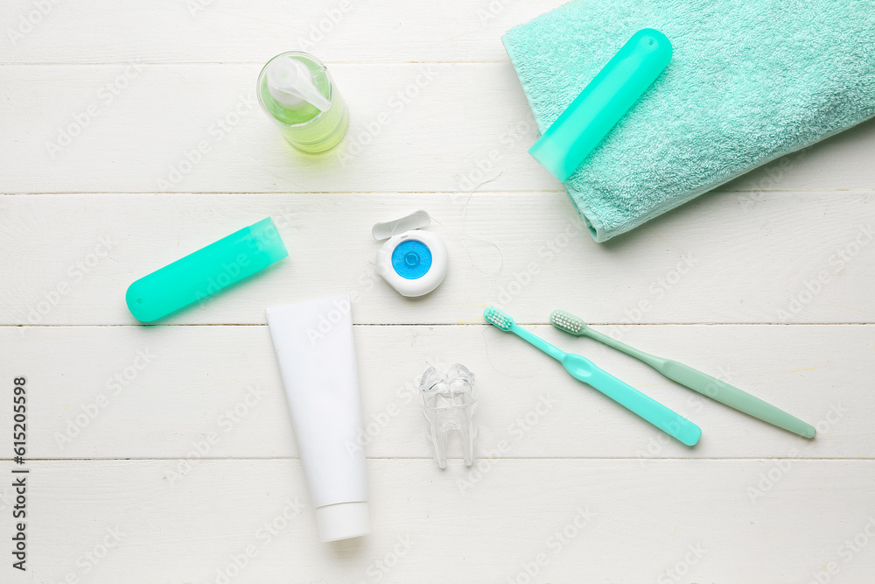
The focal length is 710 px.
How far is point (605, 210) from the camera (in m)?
0.433
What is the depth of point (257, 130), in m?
0.469
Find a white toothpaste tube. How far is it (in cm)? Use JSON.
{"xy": [325, 409], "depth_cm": 43.9}
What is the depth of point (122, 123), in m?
0.473
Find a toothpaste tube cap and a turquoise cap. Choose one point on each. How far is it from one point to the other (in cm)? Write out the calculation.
Toothpaste tube cap: at (343, 521), depth ~ 42.7 cm
Turquoise cap: at (206, 271), depth ~ 45.1 cm
Gap in the image plane ~ 17.6 cm
Depth gap = 45.1 - 42.7 = 2.4 cm
Distance = sqrt(gap in the image plane**2 + depth gap**2) = sqrt(17.6**2 + 2.4**2) = 17.8 cm
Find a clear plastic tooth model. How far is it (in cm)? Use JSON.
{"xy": [450, 410], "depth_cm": 44.2}
